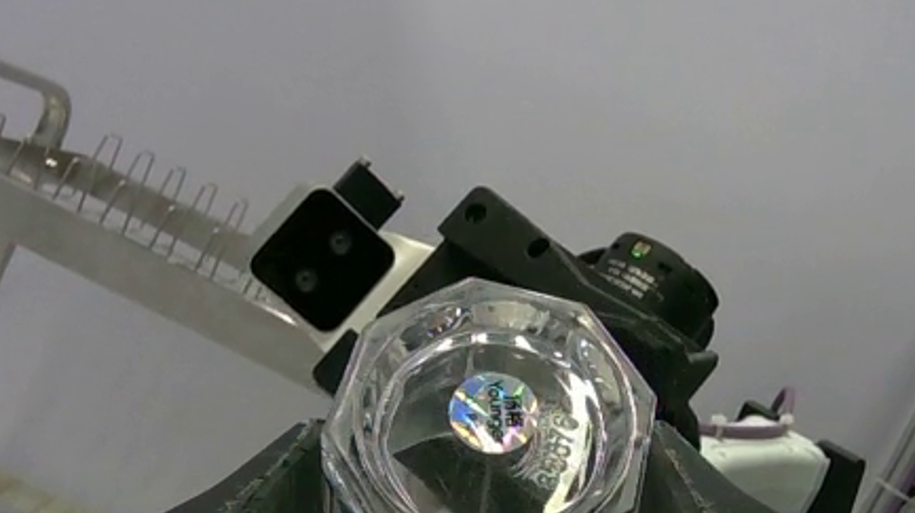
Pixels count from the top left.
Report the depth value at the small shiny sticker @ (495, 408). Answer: I'd estimate 5 in.
